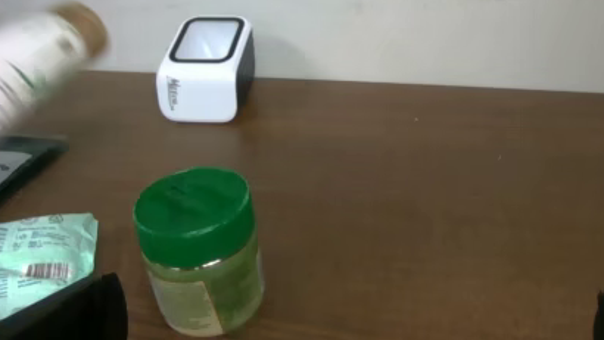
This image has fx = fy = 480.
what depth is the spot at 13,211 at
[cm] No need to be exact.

44

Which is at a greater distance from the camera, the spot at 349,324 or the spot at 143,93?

spot at 143,93

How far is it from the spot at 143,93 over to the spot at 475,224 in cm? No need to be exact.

45

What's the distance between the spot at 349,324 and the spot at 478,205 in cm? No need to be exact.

16

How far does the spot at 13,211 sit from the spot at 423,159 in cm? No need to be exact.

37

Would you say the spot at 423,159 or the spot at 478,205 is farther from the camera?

spot at 423,159

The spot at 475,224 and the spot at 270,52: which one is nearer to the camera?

spot at 475,224

